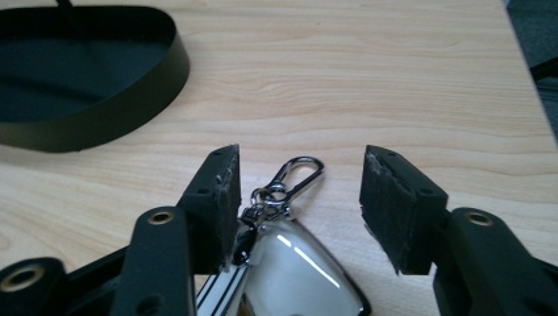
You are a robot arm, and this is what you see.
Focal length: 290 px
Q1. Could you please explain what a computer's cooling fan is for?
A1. It moves air through the computer to carry heat away from its parts.

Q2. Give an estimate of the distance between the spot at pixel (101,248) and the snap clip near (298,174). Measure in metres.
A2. About 0.111 m apart.

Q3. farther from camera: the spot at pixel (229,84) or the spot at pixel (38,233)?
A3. I'd go with the spot at pixel (229,84).

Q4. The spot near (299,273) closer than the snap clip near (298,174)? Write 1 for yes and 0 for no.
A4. 1

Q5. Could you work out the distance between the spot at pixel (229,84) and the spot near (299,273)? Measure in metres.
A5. Roughly 0.159 m in a straight line.

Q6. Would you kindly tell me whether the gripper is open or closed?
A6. It is open.

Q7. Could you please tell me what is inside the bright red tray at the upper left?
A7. The tray is black, not red, and looks mostly empty.

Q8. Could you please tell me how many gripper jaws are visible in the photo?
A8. There are two gripper jaws visible.

